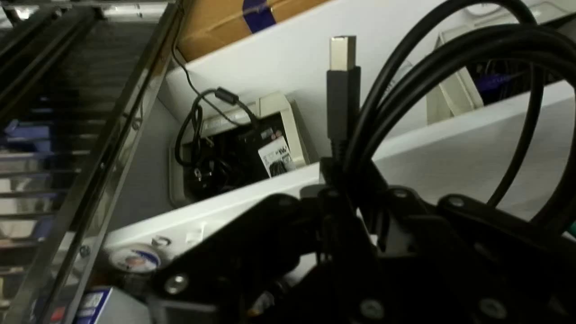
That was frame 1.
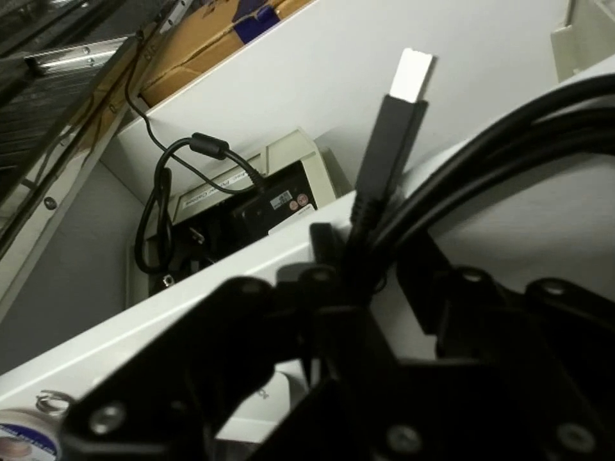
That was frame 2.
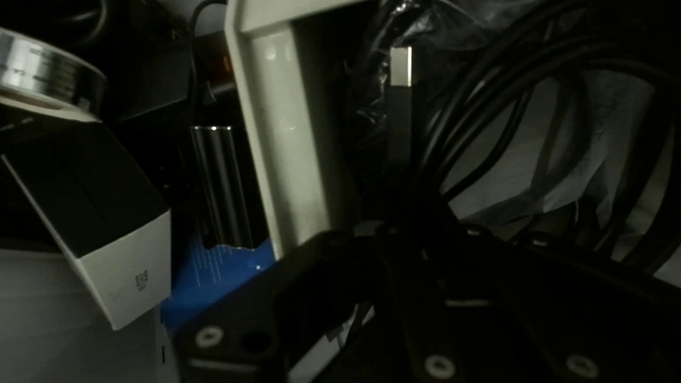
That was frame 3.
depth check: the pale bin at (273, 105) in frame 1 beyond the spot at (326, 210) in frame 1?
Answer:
Yep
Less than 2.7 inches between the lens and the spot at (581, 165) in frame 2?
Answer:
Nope
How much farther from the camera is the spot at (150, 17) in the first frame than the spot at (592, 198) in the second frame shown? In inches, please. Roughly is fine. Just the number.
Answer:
19
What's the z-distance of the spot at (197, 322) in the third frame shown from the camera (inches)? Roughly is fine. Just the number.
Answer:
3
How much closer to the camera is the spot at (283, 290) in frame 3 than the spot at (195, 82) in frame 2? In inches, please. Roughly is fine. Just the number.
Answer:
16
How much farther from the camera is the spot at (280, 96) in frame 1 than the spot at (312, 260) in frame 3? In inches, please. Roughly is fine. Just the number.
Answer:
18
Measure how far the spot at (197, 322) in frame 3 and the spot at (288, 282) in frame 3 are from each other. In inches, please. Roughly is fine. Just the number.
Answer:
1
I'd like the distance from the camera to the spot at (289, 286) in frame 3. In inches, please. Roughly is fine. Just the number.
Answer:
4
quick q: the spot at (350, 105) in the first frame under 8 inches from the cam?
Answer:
Yep
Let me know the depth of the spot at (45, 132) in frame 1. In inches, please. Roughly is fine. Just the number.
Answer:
16
